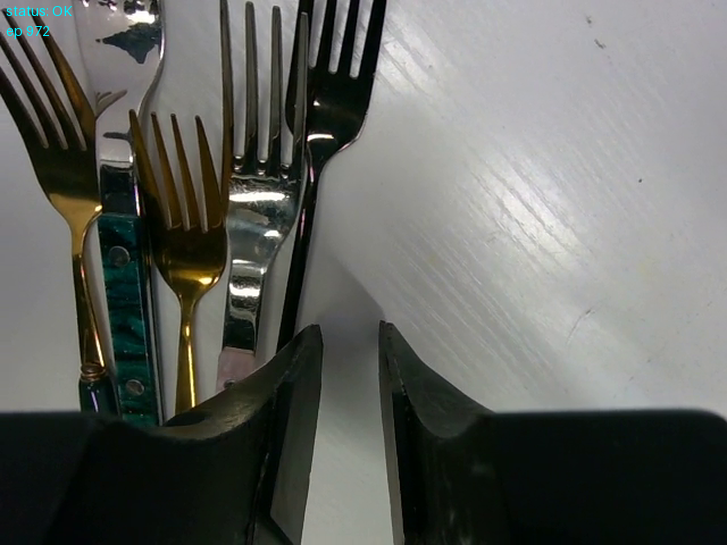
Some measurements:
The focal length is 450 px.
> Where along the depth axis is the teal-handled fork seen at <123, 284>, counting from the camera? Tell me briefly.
About 5.4 in.
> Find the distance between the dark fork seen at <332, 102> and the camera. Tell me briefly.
It's roughly 4.9 in from the lens.
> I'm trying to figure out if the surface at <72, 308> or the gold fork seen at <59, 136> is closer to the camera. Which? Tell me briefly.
It looks like the gold fork seen at <59, 136> is nearer.
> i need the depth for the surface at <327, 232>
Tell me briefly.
That's 5.5 in.
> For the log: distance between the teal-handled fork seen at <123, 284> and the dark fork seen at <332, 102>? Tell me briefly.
Looks like 3.3 in.
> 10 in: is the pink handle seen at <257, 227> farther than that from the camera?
Nope
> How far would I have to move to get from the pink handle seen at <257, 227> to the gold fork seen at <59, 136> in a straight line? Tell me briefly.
I get 2.4 in.
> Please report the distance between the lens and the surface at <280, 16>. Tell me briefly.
The surface at <280, 16> sits about 4.7 in away.
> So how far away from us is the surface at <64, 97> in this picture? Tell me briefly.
The camera is 4.8 in from the surface at <64, 97>.
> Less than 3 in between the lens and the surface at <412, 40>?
Nope
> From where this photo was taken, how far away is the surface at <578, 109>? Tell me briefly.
It's 5.1 in away.
